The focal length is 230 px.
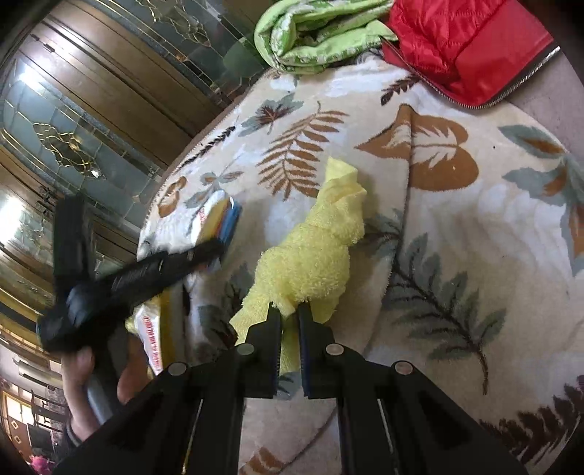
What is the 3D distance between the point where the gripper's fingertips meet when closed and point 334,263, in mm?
37

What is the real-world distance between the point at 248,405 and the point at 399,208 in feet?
0.702

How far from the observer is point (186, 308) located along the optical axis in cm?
26.8

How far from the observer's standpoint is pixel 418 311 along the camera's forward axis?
5.11 inches

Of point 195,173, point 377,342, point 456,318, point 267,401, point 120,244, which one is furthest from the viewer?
point 120,244

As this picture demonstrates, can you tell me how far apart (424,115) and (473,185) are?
114 mm

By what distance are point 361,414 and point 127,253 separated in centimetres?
160.0

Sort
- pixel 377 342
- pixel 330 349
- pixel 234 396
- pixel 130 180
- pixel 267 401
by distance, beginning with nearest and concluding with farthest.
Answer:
pixel 234 396 < pixel 330 349 < pixel 377 342 < pixel 267 401 < pixel 130 180

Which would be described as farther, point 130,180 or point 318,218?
point 130,180

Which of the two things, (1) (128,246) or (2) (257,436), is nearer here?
(2) (257,436)

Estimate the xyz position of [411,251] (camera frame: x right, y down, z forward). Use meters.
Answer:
(0.090, 0.003, 0.149)

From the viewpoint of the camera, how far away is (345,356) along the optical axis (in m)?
0.073

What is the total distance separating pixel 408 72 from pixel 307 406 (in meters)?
0.401

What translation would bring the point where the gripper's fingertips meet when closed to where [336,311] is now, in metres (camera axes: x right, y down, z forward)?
(0.033, 0.011, 0.029)

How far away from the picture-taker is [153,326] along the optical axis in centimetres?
22.9

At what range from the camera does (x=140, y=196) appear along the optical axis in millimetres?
1022

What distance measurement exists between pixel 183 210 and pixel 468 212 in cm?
42.4

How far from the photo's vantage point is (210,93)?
0.798 metres

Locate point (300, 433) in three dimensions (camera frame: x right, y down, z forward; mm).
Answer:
(9, 143, 129)

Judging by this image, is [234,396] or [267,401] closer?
[234,396]

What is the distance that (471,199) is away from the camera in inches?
5.23

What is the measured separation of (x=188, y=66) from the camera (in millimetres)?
663

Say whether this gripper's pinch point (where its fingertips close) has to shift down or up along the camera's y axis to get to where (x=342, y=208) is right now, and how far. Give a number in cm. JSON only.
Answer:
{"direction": "up", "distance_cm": 6.2}

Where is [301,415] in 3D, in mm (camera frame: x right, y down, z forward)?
(9, 130, 138)

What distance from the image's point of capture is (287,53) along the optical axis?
0.808 feet

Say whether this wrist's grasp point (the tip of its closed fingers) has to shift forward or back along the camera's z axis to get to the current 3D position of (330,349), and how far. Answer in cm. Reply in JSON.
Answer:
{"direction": "back", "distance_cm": 5.2}

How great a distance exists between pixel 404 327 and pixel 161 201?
1.910 ft
